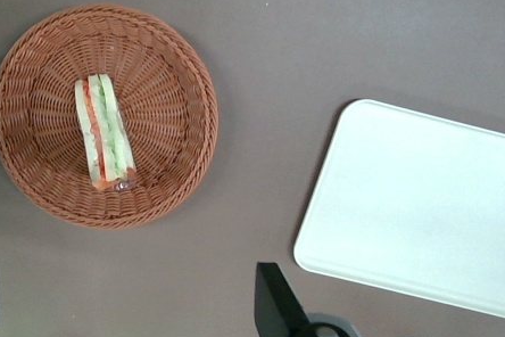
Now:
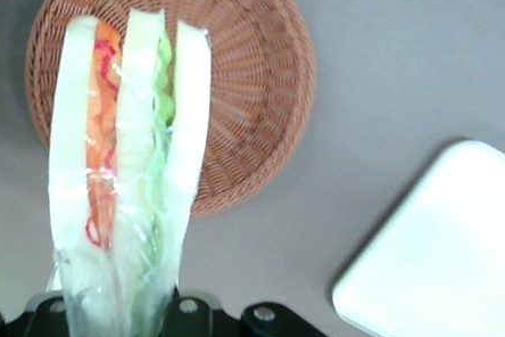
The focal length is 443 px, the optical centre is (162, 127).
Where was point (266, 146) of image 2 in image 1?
[197, 147]
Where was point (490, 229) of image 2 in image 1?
[399, 165]
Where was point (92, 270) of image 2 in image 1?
moved
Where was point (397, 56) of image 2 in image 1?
[278, 50]
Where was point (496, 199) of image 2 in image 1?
[394, 140]
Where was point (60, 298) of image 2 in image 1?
on the gripper
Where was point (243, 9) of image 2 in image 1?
[148, 48]
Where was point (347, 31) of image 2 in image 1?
[233, 42]
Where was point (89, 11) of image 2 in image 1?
[32, 81]
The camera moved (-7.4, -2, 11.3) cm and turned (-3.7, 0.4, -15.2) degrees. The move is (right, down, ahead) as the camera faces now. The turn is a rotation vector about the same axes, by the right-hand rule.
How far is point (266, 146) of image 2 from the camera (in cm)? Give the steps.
In image 1: (197, 147)
Lens distortion: small
Corrected for the turn = (197, 147) rotated by (3.7, -0.4, 15.2) degrees = (191, 127)
Shift in x = 191 - 266 = -75 px
Pixels from centre = 191 - 162 = 29 px
Depth = (focal length * move right - pixels from centre * move ahead) / shift = (443 * (-7.4) - 29 * 11.3) / (-75) = (-3278.2 - 327.7) / (-75) = -3605.9 / (-75) = 48.1 cm
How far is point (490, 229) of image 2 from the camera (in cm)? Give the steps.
In image 1: (399, 165)
Lens distortion: small
Corrected for the turn = (399, 165) rotated by (3.7, -0.4, 15.2) degrees = (379, 196)
Shift in x = 379 - 490 = -111 px
Pixels from centre = 379 - 162 = 217 px
Depth = (focal length * move right - pixels from centre * move ahead) / shift = (443 * (-7.4) - 217 * 11.3) / (-111) = (-3278.2 - 2452.1) / (-111) = -5730.3 / (-111) = 51.6 cm
